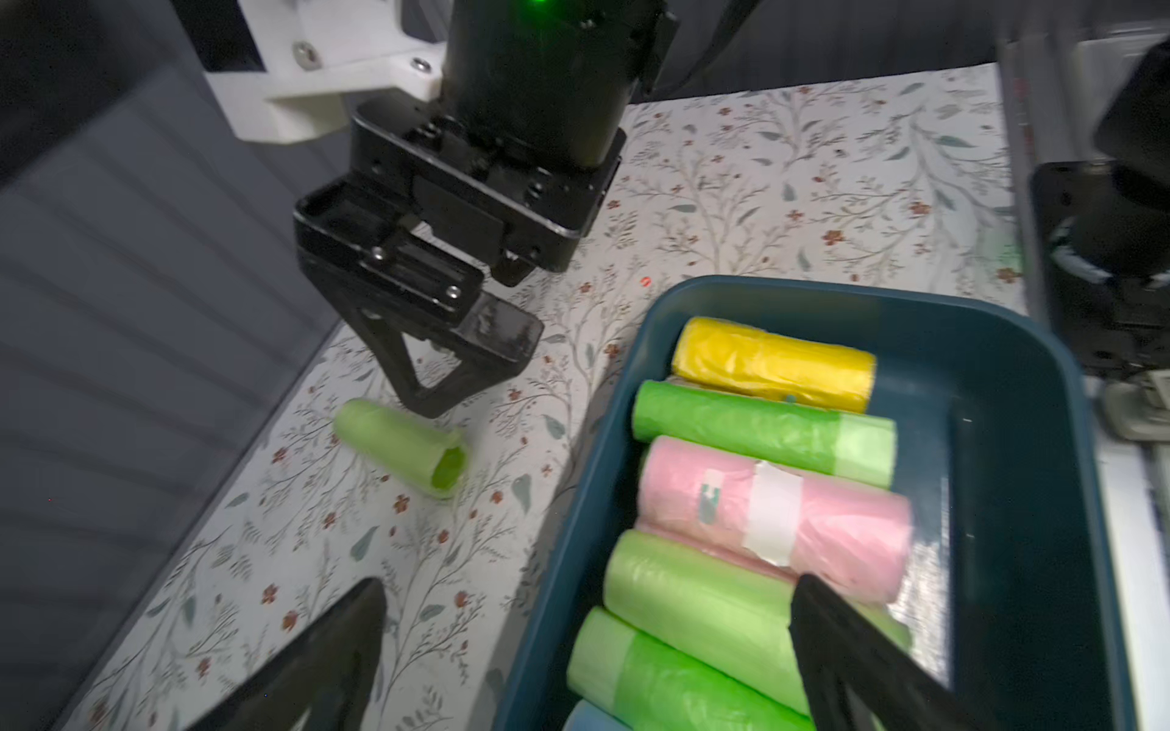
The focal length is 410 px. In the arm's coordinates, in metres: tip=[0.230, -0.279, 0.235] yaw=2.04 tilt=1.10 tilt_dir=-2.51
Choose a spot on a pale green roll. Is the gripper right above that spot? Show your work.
Pale green roll: at (716, 610)
Spot straight below the gripper: (670, 635)
Offset right in the picture ≈ 0.024 m
Offset up in the picture ≈ 0.009 m
Picture right, in the arm's axes = (cos(yaw), sin(yaw)) = (cos(2.04), sin(2.04)) = (-0.452, 0.892)
Picture up, in the arm's axes = (-sin(yaw), cos(yaw)) = (-0.892, -0.452)
Move = offset right · picture right + offset up · picture up = 0.024 · (-0.452, 0.892) + 0.009 · (-0.892, -0.452) = (-0.019, 0.017) m
Target = tip + move = (0.230, -0.279) + (-0.019, 0.017) = (0.211, -0.262) m
Distance to move = √((-0.019)² + 0.017²) = 0.025 m
Lined up (within 0.02 m)? 0.025 ≥ 0.02, so no
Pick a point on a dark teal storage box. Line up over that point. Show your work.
Dark teal storage box: at (981, 389)
Spot straight below the gripper: (670, 635)
Offset right in the picture ≈ 0.213 m
Offset up in the picture ≈ 0.129 m
Picture right, in the arm's axes = (cos(yaw), sin(yaw)) = (cos(2.04), sin(2.04)) = (-0.452, 0.892)
Picture up, in the arm's axes = (-sin(yaw), cos(yaw)) = (-0.892, -0.452)
Move = offset right · picture right + offset up · picture up = 0.213 · (-0.452, 0.892) + 0.129 · (-0.892, -0.452) = (-0.211, 0.132) m
Target = tip + move = (0.230, -0.279) + (-0.211, 0.132) = (0.019, -0.147) m
Distance to move = √((-0.211)² + 0.132²) = 0.249 m
Lined up to begin with (within 0.02 m)? 0.249 ≥ 0.02, so no
